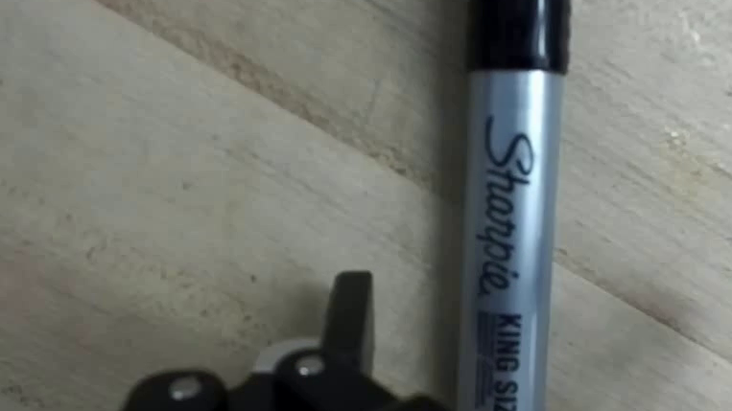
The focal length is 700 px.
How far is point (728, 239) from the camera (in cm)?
17.8
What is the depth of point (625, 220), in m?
0.175
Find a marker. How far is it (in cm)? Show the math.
Position in the image: (494, 217)
Opposite edges: (467, 162), (557, 166)
Apparent span = √((557 - 467)² + (166 - 162)²) = 90 px
Actual span ≈ 1.9 cm
Distance from the camera = focal length × actual span / apparent span = 700 × 1.9 / 90 = 14.8 cm
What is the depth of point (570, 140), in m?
0.171
